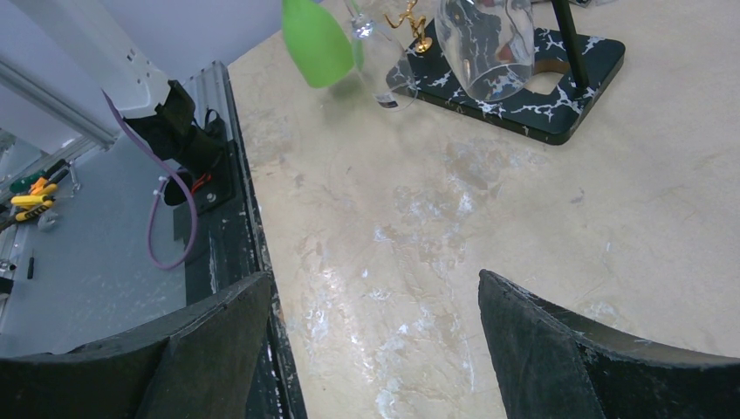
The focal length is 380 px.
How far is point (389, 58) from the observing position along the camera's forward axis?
0.421 m

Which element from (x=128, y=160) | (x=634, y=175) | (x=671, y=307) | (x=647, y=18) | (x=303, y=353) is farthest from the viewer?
(x=128, y=160)

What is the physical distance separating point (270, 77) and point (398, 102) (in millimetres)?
337

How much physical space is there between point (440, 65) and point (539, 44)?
0.122m

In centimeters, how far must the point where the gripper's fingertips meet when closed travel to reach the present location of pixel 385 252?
27.5

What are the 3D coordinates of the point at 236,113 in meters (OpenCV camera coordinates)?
(-0.254, -0.181, 0.680)

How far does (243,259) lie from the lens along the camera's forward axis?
0.504 m

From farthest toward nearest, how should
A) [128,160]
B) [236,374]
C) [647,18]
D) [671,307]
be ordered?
[128,160]
[647,18]
[671,307]
[236,374]

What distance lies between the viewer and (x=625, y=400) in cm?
6.1

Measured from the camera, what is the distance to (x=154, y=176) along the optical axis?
2.254 feet

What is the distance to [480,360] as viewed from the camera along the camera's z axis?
33.3 cm

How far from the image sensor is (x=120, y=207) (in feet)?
2.238

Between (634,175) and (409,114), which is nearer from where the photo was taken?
(634,175)

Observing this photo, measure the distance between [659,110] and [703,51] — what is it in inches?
3.30

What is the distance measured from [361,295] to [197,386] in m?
0.325

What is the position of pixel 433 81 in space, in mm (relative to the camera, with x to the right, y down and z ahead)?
(73, -173, 491)

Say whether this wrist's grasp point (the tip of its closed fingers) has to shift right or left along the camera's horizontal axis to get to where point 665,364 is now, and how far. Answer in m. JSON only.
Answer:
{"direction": "right", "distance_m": 0.043}

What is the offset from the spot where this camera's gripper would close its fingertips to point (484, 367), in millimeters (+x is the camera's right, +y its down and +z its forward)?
(96, 108, 181)

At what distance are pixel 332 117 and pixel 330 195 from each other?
141 mm

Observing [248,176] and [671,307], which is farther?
[248,176]

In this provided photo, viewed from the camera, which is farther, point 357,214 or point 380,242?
point 357,214

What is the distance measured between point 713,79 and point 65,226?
101.8 centimetres

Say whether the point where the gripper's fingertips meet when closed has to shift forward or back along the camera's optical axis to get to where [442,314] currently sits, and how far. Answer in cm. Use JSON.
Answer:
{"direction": "forward", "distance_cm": 21.7}

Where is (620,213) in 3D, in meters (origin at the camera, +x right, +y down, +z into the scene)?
(0.224, -0.001, 0.345)

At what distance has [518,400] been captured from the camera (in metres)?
0.105

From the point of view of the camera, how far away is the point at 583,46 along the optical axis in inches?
16.70

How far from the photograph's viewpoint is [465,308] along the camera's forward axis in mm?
359
